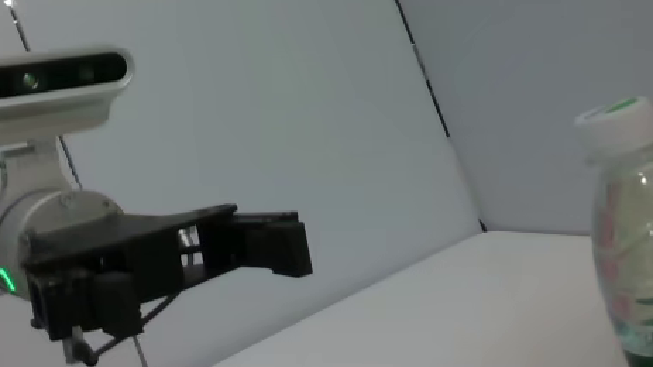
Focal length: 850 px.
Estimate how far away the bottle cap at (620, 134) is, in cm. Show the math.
True span ~ 2.0 cm
Edge pixels: (611, 105), (626, 153)
Apparent span = sqrt((626 - 611)**2 + (153 - 105)**2) = 50 px
Depth = focal length * true span / apparent span = 850 * 2.0 / 50 = 34.0 cm
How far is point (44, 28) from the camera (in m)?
0.853
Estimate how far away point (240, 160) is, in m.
0.899
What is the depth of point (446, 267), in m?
0.891
